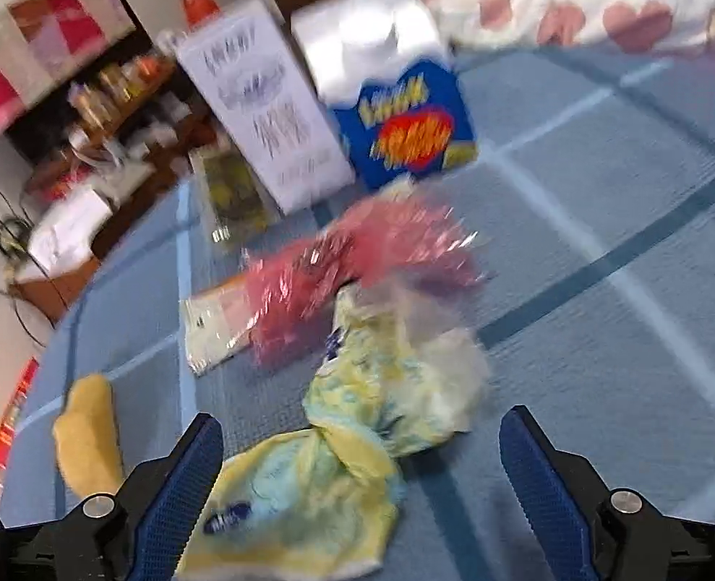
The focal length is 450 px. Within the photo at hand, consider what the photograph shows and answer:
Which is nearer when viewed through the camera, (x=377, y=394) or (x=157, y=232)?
(x=377, y=394)

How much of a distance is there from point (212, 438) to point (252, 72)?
194mm

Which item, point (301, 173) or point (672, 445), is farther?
point (301, 173)

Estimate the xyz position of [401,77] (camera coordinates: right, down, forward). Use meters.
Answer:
(0.023, -0.112, 0.215)

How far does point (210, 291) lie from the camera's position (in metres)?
0.246

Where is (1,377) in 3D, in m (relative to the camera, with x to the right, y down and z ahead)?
(-1.108, 0.264, 1.047)

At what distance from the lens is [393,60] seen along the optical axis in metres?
0.208

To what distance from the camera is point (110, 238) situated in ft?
3.448

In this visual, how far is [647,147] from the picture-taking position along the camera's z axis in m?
0.199

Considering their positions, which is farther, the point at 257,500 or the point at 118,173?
the point at 118,173

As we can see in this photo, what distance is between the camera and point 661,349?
13.9 centimetres

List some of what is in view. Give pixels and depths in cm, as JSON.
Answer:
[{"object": "pale flat packet", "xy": [217, 325], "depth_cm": 23.0}, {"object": "crumpled yellow-green wrapper", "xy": [348, 477], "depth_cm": 13.2}, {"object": "pink shiny wrapper", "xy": [355, 267], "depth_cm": 18.4}, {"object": "white carton", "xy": [268, 108], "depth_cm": 23.6}, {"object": "blue snack box", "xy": [405, 123], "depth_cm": 23.5}]

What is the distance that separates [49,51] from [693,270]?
5.753 ft

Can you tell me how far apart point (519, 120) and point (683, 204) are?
0.399ft

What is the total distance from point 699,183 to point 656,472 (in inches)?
5.74

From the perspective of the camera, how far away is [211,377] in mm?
224

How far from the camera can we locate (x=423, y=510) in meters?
0.143

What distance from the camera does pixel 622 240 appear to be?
0.574 feet
